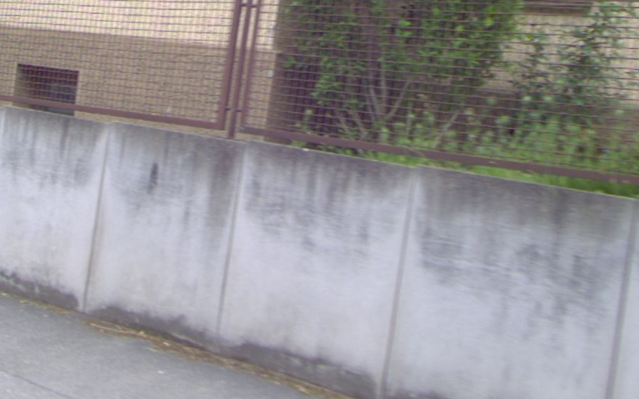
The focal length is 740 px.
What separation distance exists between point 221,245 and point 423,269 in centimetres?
116

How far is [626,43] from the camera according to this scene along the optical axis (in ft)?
19.3

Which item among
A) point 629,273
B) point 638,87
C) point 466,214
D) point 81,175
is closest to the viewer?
point 629,273

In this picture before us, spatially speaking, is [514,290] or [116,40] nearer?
[514,290]

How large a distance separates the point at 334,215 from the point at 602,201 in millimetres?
1285

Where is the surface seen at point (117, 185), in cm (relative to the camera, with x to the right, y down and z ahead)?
(-127, -8, 457)

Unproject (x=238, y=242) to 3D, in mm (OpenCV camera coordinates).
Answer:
(-467, 237, 4229)

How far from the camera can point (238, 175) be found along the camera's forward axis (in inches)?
168

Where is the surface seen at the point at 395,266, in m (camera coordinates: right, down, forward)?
(0.37, 0.32, 3.90)

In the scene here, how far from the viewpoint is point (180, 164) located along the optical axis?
439 centimetres

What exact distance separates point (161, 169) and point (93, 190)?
1.79 ft

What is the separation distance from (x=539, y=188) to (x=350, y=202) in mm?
941

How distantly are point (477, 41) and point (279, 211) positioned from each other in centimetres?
192

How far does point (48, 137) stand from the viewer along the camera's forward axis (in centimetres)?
481

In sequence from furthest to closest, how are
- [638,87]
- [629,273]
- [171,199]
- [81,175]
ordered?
[638,87] → [81,175] → [171,199] → [629,273]

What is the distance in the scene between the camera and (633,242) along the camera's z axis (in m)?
3.46

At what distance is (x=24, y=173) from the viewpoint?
16.1 ft

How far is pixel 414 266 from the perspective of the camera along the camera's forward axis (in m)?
3.85

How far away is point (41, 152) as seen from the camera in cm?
484

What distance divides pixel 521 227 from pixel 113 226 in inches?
95.6

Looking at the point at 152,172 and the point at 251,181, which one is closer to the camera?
the point at 251,181

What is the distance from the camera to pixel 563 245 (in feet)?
11.7

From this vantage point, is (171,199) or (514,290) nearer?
(514,290)
